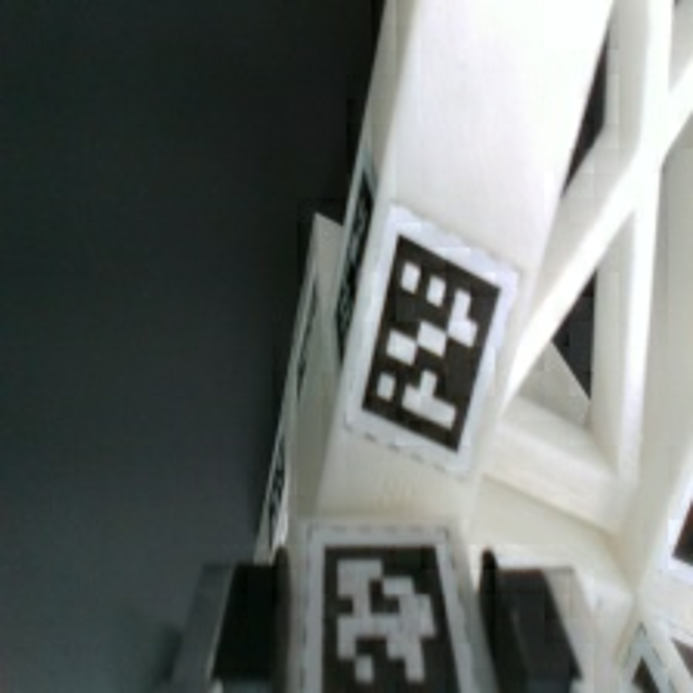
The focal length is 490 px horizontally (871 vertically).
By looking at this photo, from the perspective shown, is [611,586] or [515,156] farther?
[611,586]

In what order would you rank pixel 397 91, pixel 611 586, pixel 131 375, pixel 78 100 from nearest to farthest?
pixel 397 91 → pixel 611 586 → pixel 78 100 → pixel 131 375

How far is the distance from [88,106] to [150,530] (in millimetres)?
100

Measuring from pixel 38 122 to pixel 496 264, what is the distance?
159 millimetres

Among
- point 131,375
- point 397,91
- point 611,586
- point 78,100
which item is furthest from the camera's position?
point 131,375

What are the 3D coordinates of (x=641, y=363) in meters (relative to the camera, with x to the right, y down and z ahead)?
(0.078, 0.003, 0.133)

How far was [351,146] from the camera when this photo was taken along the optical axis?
180 millimetres

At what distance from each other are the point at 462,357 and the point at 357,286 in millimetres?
25

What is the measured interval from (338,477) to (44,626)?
0.19 meters

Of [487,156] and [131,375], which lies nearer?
[487,156]

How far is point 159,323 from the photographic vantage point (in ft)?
0.62

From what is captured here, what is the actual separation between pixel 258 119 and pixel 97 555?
12.8cm

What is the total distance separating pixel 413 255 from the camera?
0.298 feet

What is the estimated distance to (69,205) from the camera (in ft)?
0.58

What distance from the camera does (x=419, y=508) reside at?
0.325 ft

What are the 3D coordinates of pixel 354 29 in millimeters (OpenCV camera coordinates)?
(1, -61, 171)

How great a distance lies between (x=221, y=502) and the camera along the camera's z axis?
210 mm

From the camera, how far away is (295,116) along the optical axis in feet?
0.58

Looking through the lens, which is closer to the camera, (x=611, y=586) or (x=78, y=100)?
(x=611, y=586)

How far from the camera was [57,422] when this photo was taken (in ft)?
0.64

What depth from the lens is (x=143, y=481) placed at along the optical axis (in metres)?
0.20

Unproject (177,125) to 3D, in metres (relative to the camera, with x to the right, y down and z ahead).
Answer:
(-0.061, -0.043, 0.173)

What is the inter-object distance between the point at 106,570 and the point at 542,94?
0.20 metres
